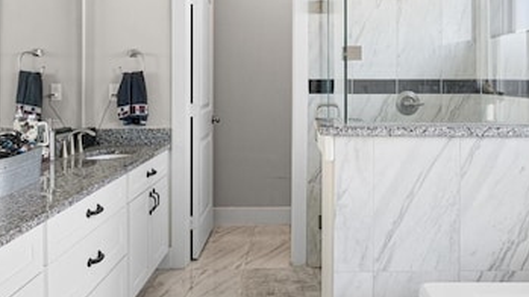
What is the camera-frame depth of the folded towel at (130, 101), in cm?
364.1
